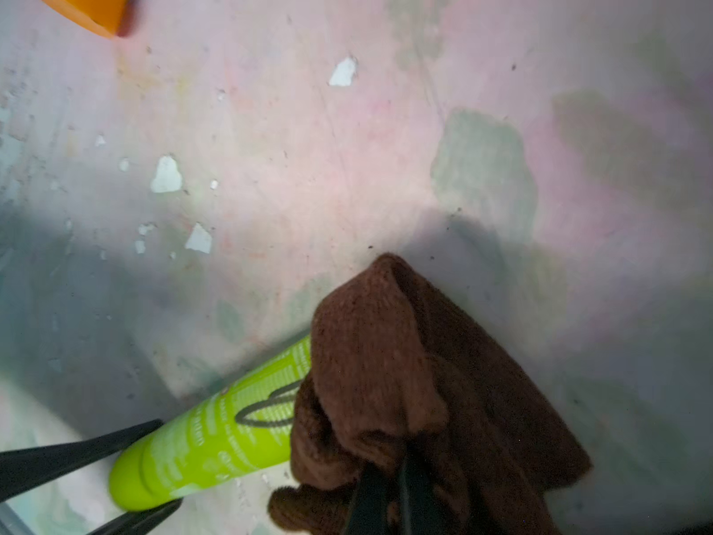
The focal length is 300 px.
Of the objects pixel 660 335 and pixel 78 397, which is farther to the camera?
pixel 78 397

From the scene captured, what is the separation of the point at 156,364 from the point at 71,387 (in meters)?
0.082

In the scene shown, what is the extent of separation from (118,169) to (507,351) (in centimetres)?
20.8

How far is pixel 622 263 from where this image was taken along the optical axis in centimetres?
8.1

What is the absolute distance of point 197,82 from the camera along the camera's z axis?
0.490 feet

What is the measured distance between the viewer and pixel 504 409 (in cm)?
9.1

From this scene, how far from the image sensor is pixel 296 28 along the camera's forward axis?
0.415ft

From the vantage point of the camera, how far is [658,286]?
0.255 feet

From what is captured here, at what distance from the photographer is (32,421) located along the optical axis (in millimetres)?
221

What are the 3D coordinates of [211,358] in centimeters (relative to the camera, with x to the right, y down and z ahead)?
(-6.8, 4.1, 15.0)

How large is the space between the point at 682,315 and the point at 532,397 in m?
0.046

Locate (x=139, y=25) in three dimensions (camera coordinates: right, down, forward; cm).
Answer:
(-10.8, -11.3, 16.4)

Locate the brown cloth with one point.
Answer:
(369, 333)

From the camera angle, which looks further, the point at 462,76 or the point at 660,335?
the point at 462,76

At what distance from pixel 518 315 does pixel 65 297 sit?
0.252m

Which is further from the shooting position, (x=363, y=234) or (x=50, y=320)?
(x=50, y=320)

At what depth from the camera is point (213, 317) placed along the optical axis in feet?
0.488

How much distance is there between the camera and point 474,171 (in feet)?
0.321
